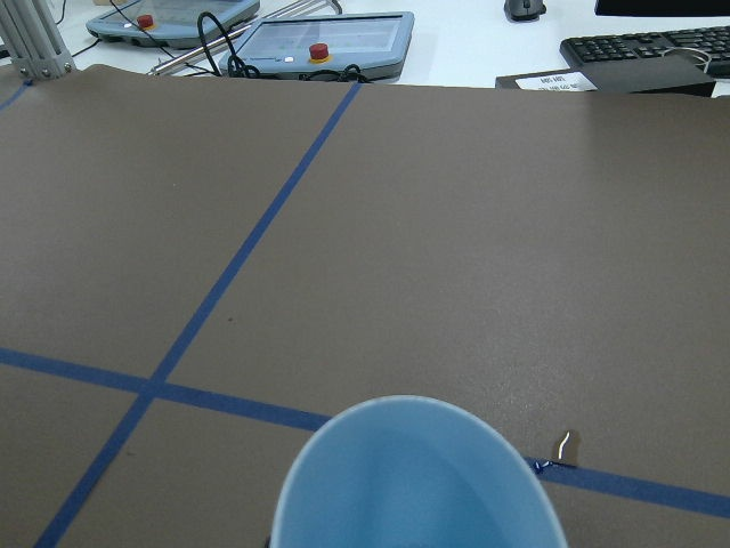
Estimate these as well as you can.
Of the two, the surface at x=90, y=464 and the surface at x=254, y=94, the one nearest the camera is the surface at x=90, y=464.
